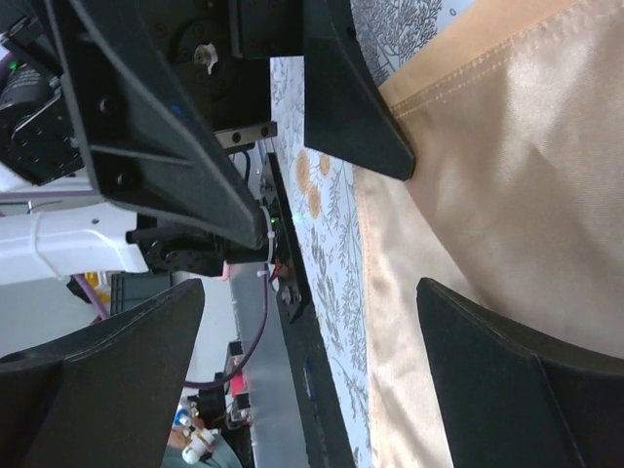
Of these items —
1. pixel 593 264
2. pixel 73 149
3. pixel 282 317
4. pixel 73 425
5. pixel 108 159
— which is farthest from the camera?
pixel 282 317

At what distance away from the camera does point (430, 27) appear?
0.171 m

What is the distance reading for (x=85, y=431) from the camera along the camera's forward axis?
0.073 metres

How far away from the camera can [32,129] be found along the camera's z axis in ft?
0.749

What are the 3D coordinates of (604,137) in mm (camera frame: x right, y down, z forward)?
(79, -27, 103)

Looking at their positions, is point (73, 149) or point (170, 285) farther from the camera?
point (170, 285)

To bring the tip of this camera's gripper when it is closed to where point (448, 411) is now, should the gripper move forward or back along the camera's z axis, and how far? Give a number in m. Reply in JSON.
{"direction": "back", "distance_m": 0.035}

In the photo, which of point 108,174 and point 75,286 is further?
point 75,286

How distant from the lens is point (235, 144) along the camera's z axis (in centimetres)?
20.9

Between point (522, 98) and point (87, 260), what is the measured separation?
1.214 ft

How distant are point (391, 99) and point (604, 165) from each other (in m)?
0.104

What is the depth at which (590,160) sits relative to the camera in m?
0.106

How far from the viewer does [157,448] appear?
0.106 meters

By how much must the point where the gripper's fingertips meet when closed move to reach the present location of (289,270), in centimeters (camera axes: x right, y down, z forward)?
(-2.3, 1.4, 24.8)

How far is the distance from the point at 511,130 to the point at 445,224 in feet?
0.163

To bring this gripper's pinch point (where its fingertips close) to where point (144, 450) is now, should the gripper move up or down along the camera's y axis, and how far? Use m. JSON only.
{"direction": "down", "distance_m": 0.036}

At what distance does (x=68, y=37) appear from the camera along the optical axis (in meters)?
0.130

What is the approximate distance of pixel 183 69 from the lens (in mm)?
169

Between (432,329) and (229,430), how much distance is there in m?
0.996

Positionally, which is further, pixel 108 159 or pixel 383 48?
pixel 383 48

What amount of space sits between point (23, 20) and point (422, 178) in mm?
223

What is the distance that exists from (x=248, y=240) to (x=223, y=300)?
231.7 cm

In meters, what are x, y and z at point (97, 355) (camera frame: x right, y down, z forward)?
(-0.043, 0.024, 0.077)

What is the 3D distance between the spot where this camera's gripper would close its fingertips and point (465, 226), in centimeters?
6.8

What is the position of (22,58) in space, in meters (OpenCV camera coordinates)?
(-0.159, -0.099, 0.208)

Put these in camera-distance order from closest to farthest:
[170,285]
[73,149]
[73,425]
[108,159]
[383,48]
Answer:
[73,425] → [108,159] → [383,48] → [73,149] → [170,285]

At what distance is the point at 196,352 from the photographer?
2.203 metres
